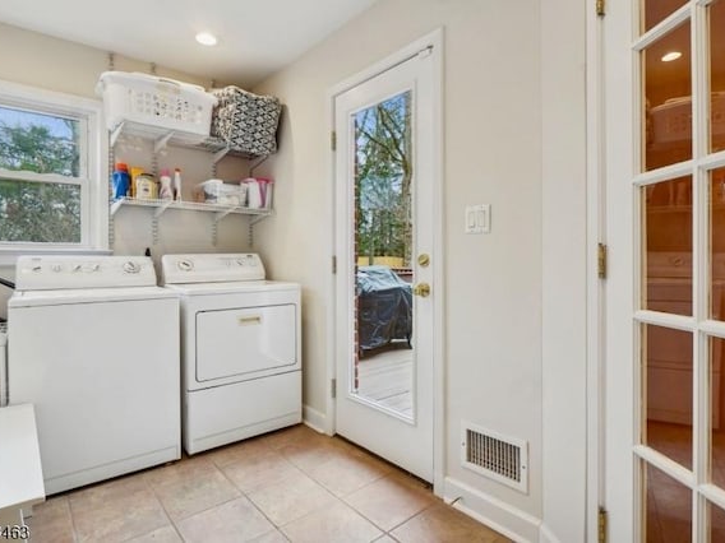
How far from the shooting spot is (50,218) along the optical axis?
2.62 meters

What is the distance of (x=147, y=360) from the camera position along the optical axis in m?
2.13

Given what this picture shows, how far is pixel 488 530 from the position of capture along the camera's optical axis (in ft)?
5.30

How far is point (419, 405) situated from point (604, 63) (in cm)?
155

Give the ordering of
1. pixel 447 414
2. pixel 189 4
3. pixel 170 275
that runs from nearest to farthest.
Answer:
pixel 447 414 < pixel 189 4 < pixel 170 275

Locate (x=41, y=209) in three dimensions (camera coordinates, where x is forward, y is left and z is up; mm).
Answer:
(2598, 2022, 390)

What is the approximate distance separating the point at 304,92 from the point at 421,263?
1.55 meters

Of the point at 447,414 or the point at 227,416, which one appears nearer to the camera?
the point at 447,414

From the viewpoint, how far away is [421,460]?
1962 millimetres

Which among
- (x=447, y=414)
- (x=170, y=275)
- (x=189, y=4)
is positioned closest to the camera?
(x=447, y=414)

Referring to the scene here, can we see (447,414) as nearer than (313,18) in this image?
Yes

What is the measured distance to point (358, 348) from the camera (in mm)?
2393

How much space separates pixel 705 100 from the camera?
35.6 inches

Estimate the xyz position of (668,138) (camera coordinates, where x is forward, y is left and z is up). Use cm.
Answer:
(102, -78, 34)

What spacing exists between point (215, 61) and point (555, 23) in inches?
91.3

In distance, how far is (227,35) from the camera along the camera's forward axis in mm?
2488

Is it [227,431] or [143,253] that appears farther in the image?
[143,253]

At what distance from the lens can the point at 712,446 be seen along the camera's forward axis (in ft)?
2.94

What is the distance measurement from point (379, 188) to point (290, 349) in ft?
3.88

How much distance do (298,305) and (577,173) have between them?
1.84 meters

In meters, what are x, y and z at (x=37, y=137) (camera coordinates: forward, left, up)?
(2.59, 2.04, 0.85)

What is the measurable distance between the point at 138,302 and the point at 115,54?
1781 millimetres

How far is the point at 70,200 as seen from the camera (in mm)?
2690
